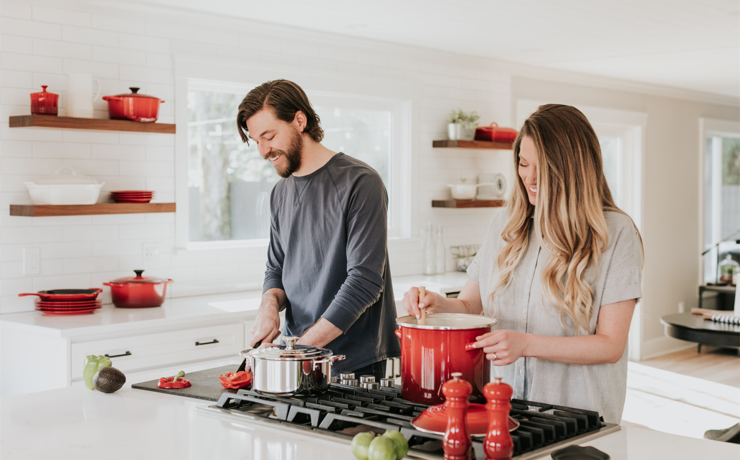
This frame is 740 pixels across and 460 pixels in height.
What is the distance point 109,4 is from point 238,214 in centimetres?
142

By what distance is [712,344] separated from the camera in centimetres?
398

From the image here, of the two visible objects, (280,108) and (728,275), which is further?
(728,275)

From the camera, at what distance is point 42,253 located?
11.7 feet

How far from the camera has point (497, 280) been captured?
1.94 m

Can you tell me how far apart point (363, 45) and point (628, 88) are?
3.28 m

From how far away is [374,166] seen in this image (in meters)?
5.12

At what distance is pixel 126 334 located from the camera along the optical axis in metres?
3.27

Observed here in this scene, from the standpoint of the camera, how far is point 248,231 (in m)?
4.51

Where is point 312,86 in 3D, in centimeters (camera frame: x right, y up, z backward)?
(-36, 90, -457)

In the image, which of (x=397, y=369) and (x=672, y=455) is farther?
(x=397, y=369)

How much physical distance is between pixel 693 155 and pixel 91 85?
642 centimetres

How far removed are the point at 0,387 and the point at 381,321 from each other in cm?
214

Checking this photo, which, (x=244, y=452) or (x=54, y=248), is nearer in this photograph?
(x=244, y=452)

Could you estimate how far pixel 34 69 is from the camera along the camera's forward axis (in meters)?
3.53

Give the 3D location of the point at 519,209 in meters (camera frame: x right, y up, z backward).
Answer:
(0.40, 0.05, -1.94)

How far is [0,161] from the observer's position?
11.3 ft

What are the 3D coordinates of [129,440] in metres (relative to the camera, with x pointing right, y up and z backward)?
(-0.50, -0.44, -1.50)

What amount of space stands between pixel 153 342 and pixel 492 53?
3.22m

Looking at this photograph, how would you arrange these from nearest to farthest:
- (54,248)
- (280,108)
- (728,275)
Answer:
(280,108), (54,248), (728,275)

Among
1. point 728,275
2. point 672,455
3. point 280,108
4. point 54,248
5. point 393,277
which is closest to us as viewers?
point 672,455

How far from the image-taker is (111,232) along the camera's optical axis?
3.81 metres

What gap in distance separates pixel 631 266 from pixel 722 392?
16.1 feet
